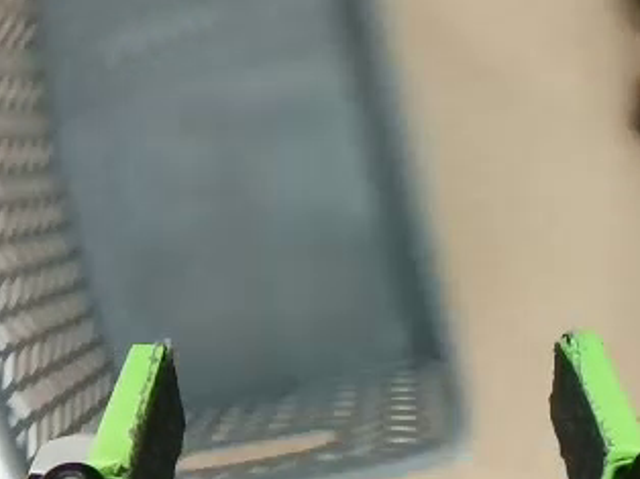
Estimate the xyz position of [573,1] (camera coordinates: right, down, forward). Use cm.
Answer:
(13.9, -13.0, 37.7)

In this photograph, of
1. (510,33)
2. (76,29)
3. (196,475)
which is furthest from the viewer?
(76,29)

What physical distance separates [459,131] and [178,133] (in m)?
0.16

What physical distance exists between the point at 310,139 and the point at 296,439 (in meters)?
0.16

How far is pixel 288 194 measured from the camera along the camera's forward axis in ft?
1.36

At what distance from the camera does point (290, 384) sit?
0.43 metres

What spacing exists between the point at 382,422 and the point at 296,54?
0.20m

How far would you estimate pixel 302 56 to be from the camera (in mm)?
401

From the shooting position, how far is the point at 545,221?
1.303ft

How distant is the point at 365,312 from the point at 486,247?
0.252 ft

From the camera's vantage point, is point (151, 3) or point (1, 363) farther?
point (151, 3)

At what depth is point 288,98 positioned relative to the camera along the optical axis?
40.6 cm

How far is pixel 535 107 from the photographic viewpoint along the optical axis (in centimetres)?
38.9

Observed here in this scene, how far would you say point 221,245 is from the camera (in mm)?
425

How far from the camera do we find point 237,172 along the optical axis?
417 millimetres

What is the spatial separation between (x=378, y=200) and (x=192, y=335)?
0.14 m

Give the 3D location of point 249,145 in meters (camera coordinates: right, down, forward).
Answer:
(-0.040, -0.052, 0.413)

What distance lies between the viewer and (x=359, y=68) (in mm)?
397

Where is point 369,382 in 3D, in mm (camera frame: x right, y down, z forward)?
(27, 81, 415)

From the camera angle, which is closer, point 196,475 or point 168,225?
point 196,475

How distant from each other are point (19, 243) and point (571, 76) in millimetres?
315

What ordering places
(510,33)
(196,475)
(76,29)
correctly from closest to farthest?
(196,475), (510,33), (76,29)
